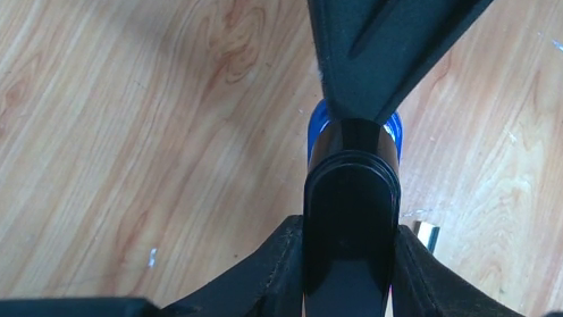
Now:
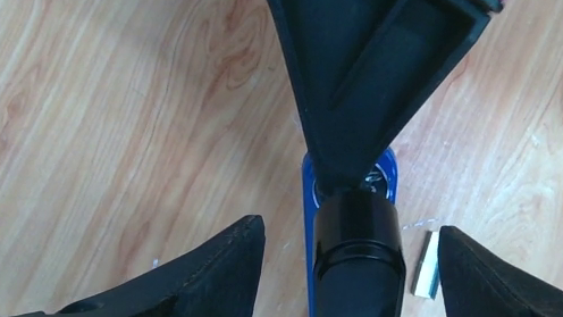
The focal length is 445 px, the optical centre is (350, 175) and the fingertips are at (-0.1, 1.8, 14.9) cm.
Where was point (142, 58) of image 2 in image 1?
[143, 51]
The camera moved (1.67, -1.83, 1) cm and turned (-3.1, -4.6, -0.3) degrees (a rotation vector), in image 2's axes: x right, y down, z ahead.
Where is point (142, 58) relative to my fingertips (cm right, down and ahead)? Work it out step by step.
Same point in image 1: (143, 51)
Lens distortion: small
Without the rotation = (143, 51) rotated by (3.1, 4.6, 0.3) degrees = (183, 28)
Disparity in x = 183 − 142 = 41 px
Pixels from centre = 183 − 350 = -167 px
Depth = (focal length × move right − pixels from centre × move ahead) ÷ disparity = (445 × 1.67 − (-167) × 1) ÷ 41 = (743.15 − (-167)) ÷ 41 = 910.15 ÷ 41 = 22.2 cm
Right of the camera = (x − centre x) × depth ÷ focal length = (142 − 350) × 22.2 ÷ 445 = -10.4 cm
Down from the camera = (y − centre y) × depth ÷ focal length = (58 − 175) × 22.2 ÷ 445 = -5.8 cm
Offset = (right, down, depth) − fingertips = (-10.4, -5.8, 22.2) − (-0.1, 1.8, 14.9) = (-10.3, -7.6, 7.3) cm
Would closing now pinch that exact spot? no
